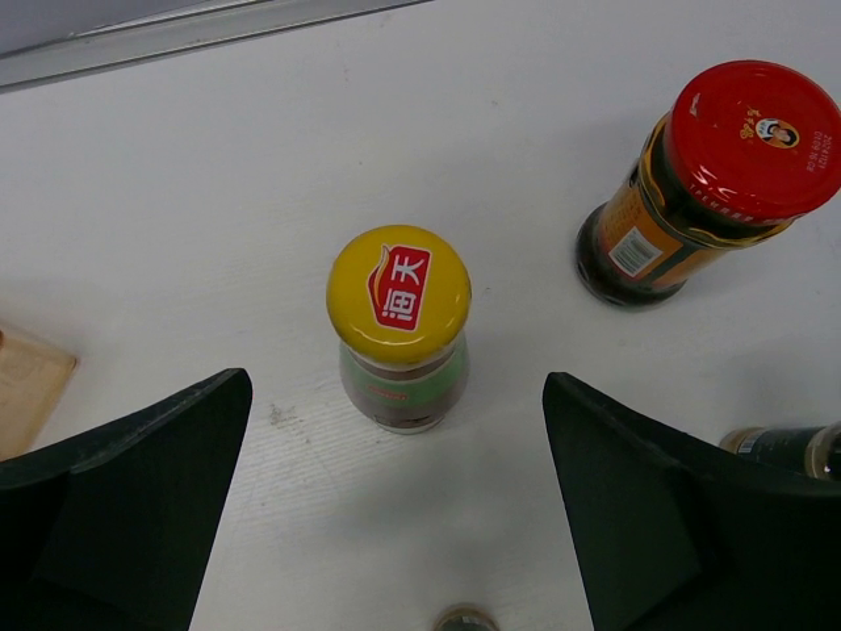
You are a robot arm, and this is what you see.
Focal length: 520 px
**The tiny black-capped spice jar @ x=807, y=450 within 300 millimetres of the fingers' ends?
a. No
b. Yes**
b

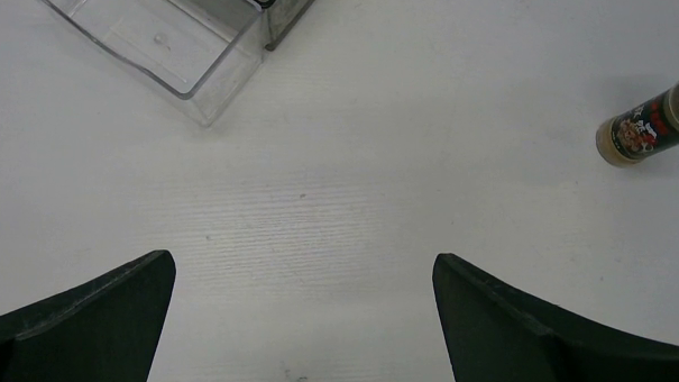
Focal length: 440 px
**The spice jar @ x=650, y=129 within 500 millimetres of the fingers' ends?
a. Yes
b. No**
a

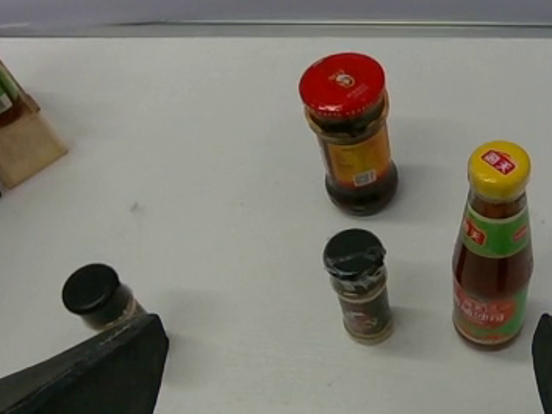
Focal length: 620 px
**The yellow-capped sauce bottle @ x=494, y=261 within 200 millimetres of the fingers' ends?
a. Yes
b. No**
b

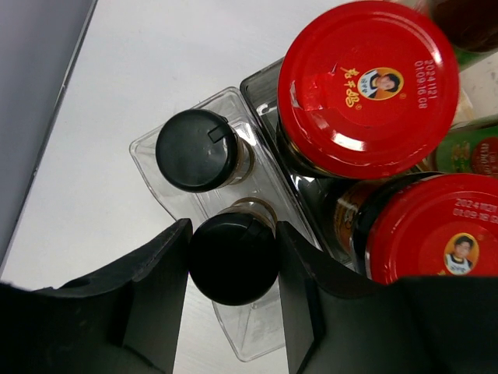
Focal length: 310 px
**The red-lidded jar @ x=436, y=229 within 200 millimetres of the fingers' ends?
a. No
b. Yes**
b

